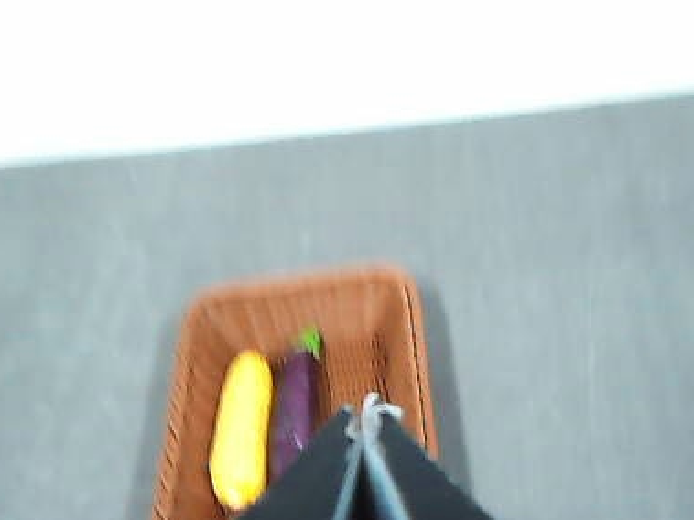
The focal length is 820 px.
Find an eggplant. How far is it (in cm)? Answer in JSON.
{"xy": [293, 411], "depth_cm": 60.2}
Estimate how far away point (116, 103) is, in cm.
90.0
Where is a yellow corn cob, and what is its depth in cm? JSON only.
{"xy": [244, 398], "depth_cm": 61.4}
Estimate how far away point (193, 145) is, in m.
0.929
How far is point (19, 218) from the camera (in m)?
0.870
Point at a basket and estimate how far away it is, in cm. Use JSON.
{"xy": [367, 310], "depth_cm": 68.4}
